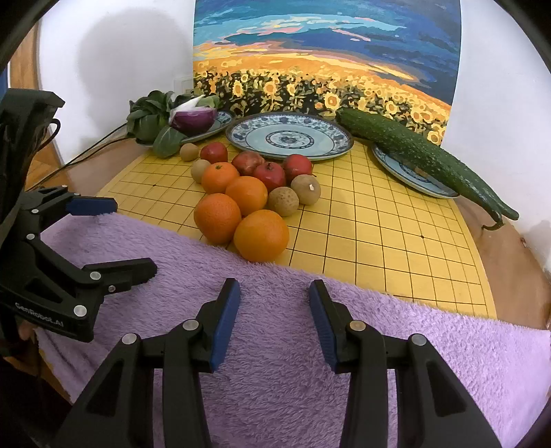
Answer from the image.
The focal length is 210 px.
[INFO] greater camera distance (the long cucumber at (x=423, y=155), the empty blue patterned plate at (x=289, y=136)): empty blue patterned plate
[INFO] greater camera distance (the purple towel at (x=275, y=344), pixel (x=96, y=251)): pixel (x=96, y=251)
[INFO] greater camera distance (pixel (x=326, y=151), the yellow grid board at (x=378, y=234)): pixel (x=326, y=151)
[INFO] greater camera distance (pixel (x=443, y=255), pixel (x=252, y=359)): pixel (x=443, y=255)
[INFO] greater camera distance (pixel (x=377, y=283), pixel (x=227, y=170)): pixel (x=227, y=170)
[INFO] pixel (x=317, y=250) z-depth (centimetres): 15.5
